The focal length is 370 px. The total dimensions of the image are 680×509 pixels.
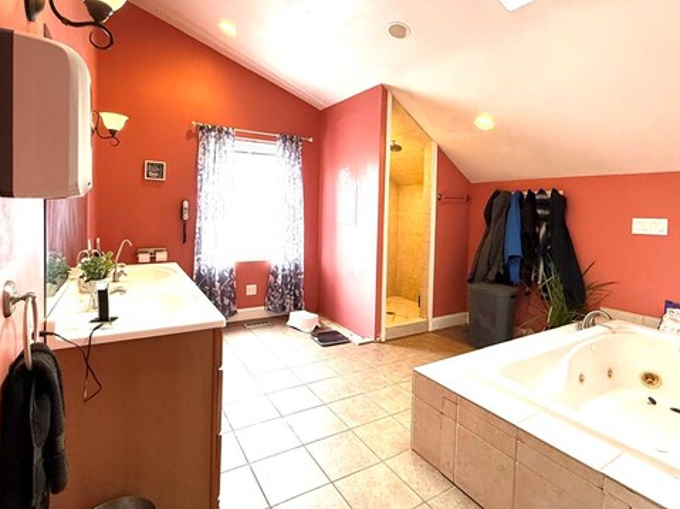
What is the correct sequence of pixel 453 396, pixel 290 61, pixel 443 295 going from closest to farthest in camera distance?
pixel 453 396
pixel 290 61
pixel 443 295

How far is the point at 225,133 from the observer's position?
368cm

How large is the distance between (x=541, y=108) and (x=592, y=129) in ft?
1.25

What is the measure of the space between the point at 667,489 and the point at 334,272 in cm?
314

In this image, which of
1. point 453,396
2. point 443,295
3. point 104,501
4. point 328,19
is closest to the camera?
point 104,501

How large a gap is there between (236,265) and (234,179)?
3.10 ft

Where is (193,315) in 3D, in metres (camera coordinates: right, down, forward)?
(-0.61, 0.25, 1.55)

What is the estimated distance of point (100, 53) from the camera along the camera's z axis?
3101 millimetres

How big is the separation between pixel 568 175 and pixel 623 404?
5.84 feet

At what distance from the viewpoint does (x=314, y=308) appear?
14.7 ft

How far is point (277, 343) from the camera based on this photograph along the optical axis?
358cm

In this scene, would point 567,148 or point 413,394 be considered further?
point 567,148

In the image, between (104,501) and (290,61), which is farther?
(290,61)

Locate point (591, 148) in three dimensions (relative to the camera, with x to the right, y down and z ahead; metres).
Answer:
(1.90, -0.81, 2.70)

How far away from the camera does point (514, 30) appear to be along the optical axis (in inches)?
81.2

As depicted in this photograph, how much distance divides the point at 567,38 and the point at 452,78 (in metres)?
0.83

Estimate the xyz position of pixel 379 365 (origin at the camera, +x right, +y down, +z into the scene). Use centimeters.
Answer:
(33, 91, 317)

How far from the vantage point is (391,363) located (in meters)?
3.20

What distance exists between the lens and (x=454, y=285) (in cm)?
414

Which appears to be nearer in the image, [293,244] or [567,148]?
[567,148]

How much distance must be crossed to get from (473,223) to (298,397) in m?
2.64

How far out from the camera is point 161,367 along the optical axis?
4.63 feet

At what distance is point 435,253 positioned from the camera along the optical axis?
3.93m
